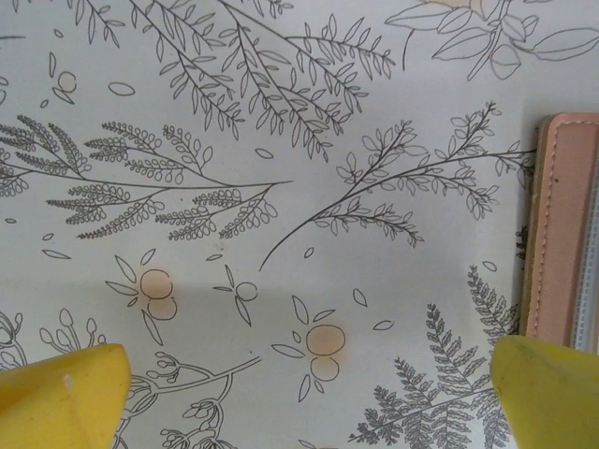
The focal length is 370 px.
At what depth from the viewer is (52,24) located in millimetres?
108

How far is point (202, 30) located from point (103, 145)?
0.152ft

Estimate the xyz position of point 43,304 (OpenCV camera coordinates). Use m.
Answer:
(-0.085, 0.026, 0.119)

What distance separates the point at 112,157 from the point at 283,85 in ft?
0.188

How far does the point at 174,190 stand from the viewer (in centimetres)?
11.4

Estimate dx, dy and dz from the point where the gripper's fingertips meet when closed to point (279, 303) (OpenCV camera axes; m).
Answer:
(-0.009, -0.009, 0.025)

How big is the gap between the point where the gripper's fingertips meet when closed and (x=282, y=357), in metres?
0.030

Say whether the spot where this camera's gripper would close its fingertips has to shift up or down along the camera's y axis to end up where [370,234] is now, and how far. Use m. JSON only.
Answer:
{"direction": "up", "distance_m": 0.031}

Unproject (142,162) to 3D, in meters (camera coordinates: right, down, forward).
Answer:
(-0.050, -0.020, 0.113)

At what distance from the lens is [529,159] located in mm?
112

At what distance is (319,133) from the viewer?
0.366ft

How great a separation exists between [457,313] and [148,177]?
0.108 meters

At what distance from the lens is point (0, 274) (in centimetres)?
11.8

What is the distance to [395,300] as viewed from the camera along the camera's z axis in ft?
0.387

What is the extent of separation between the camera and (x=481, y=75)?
0.109 meters

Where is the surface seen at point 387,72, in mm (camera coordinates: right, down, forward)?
(26, -46, 109)

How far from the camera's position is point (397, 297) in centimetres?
11.8

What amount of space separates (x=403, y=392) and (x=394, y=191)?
0.068 meters

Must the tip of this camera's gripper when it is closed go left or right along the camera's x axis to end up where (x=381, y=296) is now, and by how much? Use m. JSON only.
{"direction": "right", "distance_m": 0.024}

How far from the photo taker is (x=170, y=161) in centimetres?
11.3

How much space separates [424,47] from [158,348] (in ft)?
0.417
